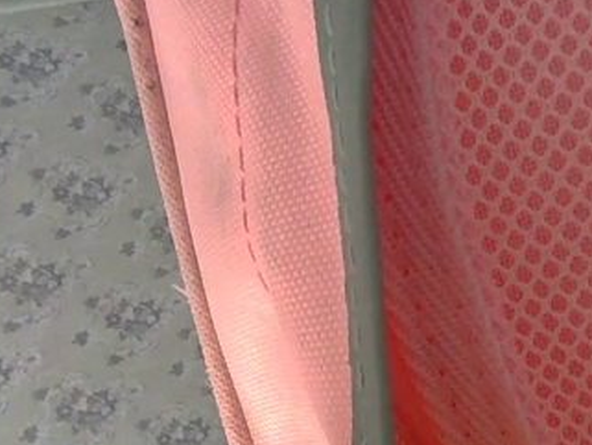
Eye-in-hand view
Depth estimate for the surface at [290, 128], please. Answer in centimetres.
~10.8 cm
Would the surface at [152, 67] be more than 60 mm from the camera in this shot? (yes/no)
Yes
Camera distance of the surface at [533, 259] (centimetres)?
~9.8 cm
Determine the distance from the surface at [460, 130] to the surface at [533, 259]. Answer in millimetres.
~21 mm
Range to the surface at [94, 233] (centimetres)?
~65.5 cm
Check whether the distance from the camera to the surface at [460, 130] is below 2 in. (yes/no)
No
